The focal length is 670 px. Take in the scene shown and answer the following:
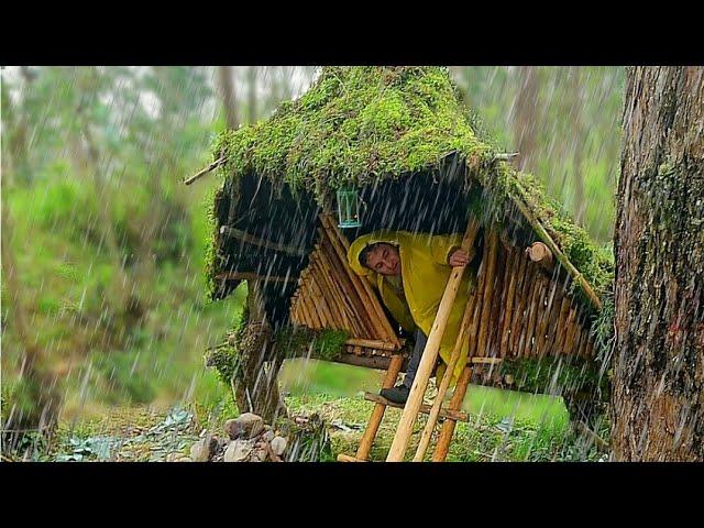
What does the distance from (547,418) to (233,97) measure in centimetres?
735

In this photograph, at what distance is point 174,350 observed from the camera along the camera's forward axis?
433 inches

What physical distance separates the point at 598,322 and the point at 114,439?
5248 mm

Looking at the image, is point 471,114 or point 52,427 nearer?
point 471,114

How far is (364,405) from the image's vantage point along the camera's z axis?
8.16 m

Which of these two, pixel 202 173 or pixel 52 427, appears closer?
pixel 202 173

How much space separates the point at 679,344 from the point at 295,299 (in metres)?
3.64

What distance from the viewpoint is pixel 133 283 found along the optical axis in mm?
10859

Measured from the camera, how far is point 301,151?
4.58 meters

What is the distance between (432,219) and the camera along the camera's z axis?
5.25 meters

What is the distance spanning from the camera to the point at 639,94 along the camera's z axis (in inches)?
113

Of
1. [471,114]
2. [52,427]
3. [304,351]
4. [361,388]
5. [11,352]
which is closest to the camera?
[471,114]

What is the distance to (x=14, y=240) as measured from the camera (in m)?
9.92

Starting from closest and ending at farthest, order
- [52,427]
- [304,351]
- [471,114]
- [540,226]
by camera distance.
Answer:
[540,226] < [471,114] < [304,351] < [52,427]

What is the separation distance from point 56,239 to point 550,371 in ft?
27.5

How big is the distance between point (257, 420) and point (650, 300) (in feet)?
10.2

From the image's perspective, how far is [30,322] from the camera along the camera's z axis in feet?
30.8

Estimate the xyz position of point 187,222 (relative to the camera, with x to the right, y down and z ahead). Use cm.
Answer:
(-272, -68, 1115)

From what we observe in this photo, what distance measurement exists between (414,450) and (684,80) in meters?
4.16

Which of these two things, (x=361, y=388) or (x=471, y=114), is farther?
(x=361, y=388)

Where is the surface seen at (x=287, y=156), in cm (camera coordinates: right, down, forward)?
(-44, -74, 462)

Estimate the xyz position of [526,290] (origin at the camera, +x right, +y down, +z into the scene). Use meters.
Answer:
(1.18, 0.18, 4.55)

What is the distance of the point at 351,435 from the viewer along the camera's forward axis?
660 cm
